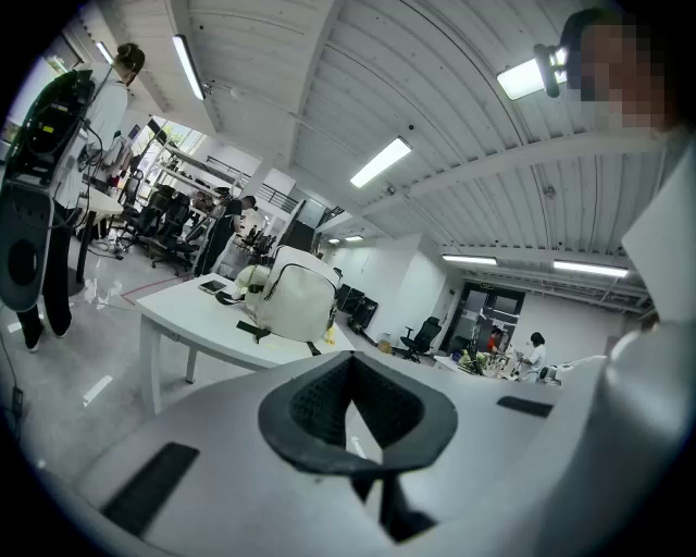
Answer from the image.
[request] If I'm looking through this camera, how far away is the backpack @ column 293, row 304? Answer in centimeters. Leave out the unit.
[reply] 56
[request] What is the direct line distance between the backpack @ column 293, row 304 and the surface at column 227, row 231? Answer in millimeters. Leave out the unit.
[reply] 2273
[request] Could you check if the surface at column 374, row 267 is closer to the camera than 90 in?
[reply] No.
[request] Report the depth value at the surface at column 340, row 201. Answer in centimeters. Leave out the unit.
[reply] 364
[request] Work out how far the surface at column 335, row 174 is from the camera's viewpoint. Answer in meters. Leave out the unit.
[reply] 3.04
